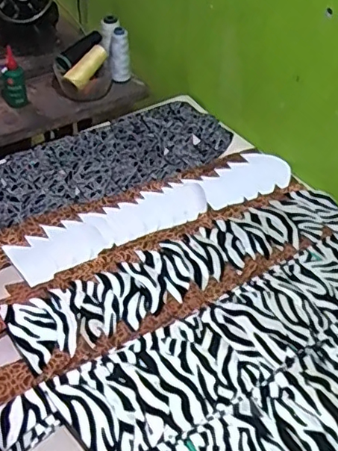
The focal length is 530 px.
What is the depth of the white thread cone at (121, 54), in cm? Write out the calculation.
Endpoints: (116, 27), (121, 83)
True size ≈ 11.9 cm
Size in the image = √((121 - 116)² + (83 - 27)²) = 56 px
Depth = focal length × true size / size in the image = 530 × 11.9 / 56 = 112.6 cm
